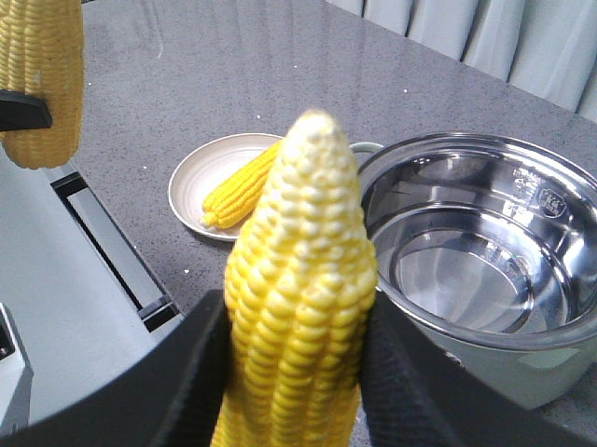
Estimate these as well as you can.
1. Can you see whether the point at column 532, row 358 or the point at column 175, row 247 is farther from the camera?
The point at column 175, row 247
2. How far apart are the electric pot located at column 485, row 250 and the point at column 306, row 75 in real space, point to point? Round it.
19 inches
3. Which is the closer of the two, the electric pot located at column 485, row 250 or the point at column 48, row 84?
The point at column 48, row 84
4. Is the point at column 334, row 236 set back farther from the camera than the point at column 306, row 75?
No
